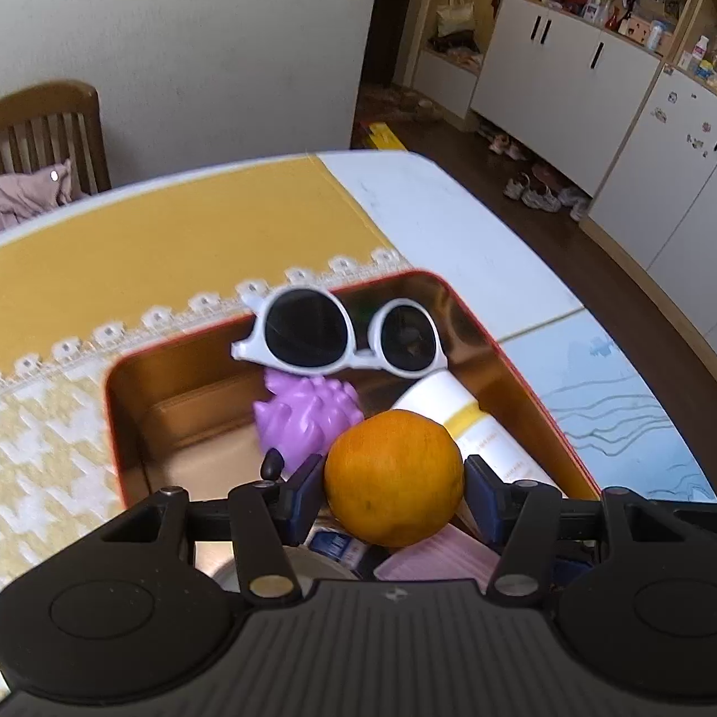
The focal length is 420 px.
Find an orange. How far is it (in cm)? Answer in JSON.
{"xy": [393, 474], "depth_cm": 12.9}
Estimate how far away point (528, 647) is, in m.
0.046
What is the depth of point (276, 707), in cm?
3.6
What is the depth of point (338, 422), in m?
0.181
